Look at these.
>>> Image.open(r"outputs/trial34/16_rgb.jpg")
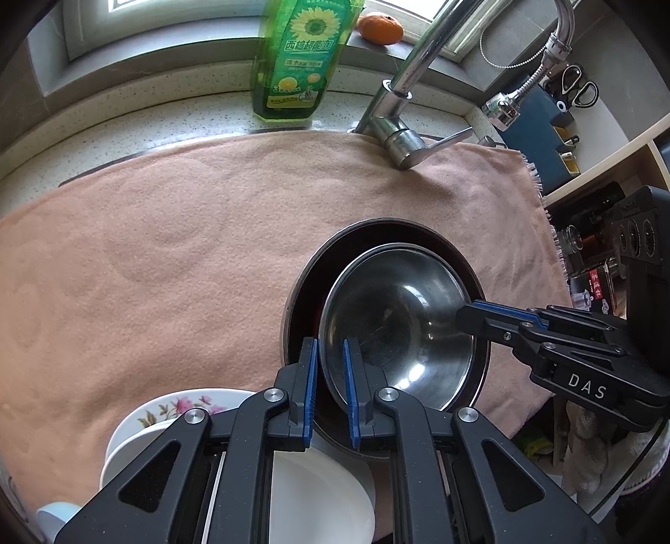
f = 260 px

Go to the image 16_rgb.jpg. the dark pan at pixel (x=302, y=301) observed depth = 12.4 centimetres
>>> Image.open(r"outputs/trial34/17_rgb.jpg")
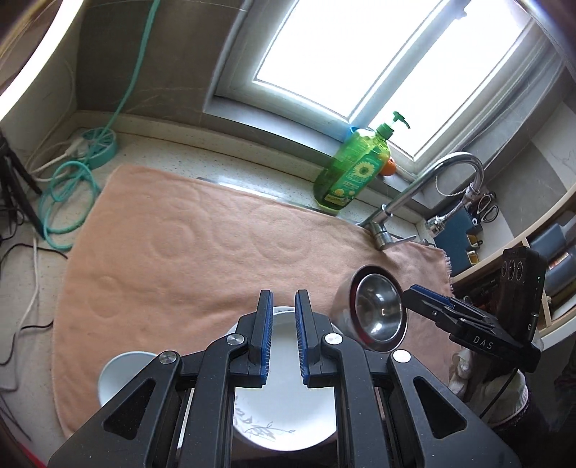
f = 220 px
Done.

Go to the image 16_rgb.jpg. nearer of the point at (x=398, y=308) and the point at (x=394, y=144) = the point at (x=398, y=308)
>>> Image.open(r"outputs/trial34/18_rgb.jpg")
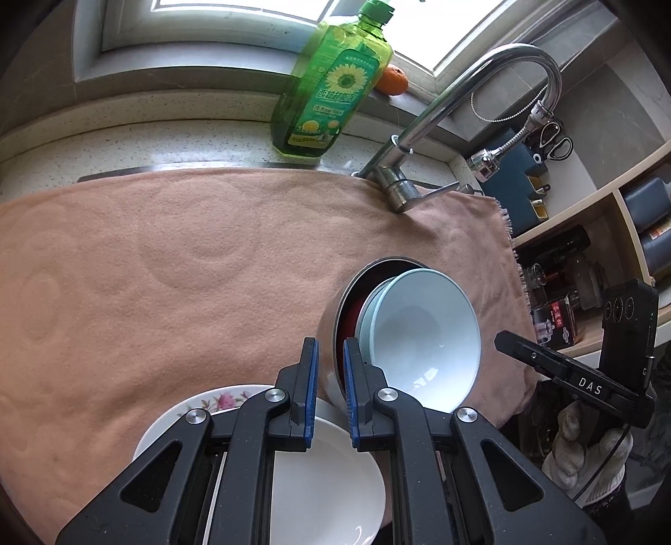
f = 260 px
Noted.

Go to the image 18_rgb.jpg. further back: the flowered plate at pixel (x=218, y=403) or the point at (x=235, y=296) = the point at (x=235, y=296)
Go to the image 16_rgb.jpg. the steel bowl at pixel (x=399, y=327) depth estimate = 17.0 centimetres
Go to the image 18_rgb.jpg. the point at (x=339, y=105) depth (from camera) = 26.3 centimetres
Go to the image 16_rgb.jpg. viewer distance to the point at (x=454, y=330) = 16.1 centimetres
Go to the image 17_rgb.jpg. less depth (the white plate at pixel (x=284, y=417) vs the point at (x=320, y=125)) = the white plate at pixel (x=284, y=417)
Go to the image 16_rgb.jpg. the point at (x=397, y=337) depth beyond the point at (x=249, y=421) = 10.6 centimetres
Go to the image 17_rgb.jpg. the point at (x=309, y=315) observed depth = 9.4 centimetres
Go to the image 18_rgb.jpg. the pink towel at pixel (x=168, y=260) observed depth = 18.6 centimetres
